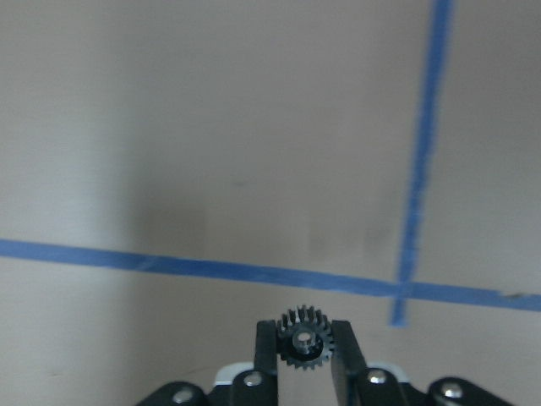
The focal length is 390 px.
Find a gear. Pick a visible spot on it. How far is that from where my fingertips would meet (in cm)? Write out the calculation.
Where the fingertips would meet: pixel (303, 345), depth ≈ 16.0 cm
Gear: pixel (305, 333), depth ≈ 14.6 cm
Forward = object depth - fingertip depth = 14.6 - 16.0 = -1.4 cm
Right of the fingertips ≈ 0.0 cm
Down from the fingertips ≈ -0.9 cm
Distance = sqrt(forward^2 + right^2 + down^2) = sqrt((-1.4)^2 + 0.0^2 + (-0.9)^2) = 1.7 cm
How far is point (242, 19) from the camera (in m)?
0.20
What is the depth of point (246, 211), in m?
0.23
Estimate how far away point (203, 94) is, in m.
0.21
